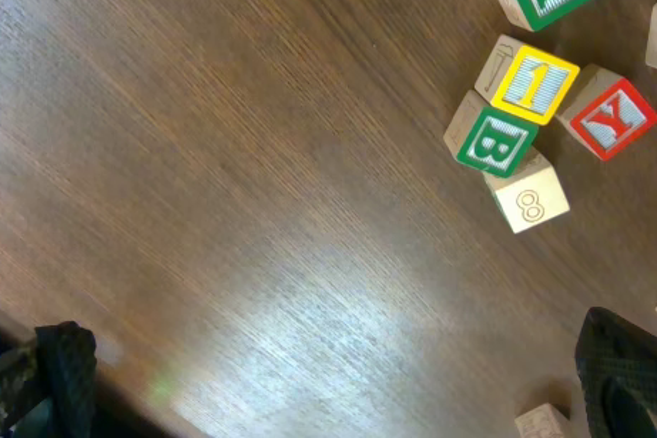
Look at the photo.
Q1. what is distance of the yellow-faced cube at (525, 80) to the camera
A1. 20.8 cm

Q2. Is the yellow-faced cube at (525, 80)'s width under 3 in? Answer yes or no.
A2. yes

